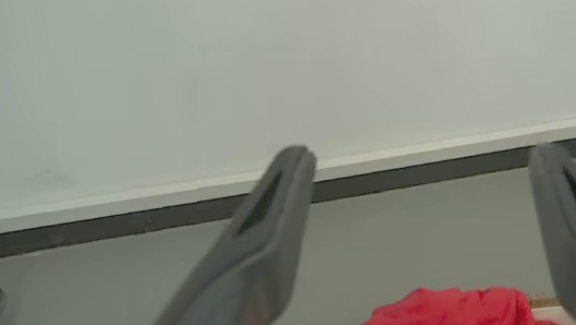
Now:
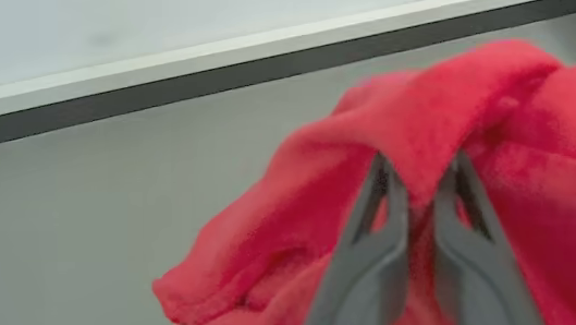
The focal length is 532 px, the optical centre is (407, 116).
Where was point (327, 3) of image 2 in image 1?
[443, 127]
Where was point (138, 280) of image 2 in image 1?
out of view
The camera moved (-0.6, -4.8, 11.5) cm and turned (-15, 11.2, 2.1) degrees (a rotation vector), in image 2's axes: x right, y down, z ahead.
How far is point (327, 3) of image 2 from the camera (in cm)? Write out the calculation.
Same point in image 1: (443, 127)
Lens distortion: small
Without the rotation = (443, 127) rotated by (15, -11.2, -2.1) degrees = (335, -15)
Shift in y = -15 - 3 = -18 px
Pixels from centre = -15 - 116 = -131 px
Depth = (focal length · move down - pixels from centre · move ahead) / shift = (532 · (-4.8) - (-131) · 11.5) / (-18) = (-2553.6 - (-1506.5)) / (-18) = -1047.1 / (-18) = 58.2 cm
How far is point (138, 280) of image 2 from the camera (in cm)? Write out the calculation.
Same point in image 1: out of view, so can't triangulate
Estimated depth ≈ 46.3 cm
